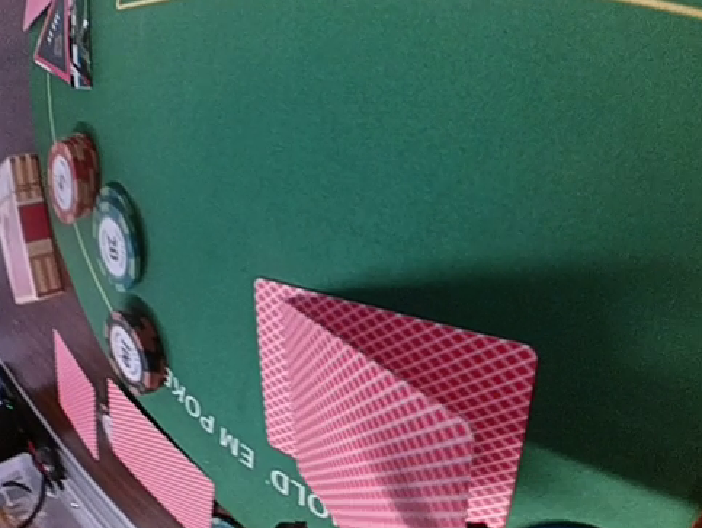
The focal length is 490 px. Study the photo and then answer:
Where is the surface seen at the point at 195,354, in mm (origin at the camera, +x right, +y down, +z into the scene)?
(-61, 35, 185)

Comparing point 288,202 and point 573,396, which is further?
point 288,202

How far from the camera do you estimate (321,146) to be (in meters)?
0.12

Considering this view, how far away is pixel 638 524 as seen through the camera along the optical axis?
0.301 ft

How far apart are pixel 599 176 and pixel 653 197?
1.1cm

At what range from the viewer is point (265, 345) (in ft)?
0.51

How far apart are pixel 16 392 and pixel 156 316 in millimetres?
425

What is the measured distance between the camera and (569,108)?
0.09 m

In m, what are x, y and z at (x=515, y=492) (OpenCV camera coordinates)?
(0.042, 0.058, 0.112)

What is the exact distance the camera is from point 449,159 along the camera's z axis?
0.343ft

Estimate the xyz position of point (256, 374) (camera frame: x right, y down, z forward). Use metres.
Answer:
(-0.032, 0.037, 0.163)

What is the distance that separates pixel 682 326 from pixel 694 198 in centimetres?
2.5

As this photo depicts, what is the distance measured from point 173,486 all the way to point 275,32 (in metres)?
0.22

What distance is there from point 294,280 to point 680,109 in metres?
0.11

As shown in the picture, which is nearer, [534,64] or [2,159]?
[534,64]

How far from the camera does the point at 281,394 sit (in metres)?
0.16

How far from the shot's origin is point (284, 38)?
12.5 cm

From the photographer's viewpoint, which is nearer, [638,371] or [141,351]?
[638,371]

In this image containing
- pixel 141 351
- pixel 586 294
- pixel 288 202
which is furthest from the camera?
pixel 141 351

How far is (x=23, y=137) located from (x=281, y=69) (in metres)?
0.26

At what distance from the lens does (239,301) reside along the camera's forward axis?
159 mm

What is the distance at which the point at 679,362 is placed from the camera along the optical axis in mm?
82

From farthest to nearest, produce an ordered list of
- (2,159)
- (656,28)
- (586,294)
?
(2,159) → (586,294) → (656,28)
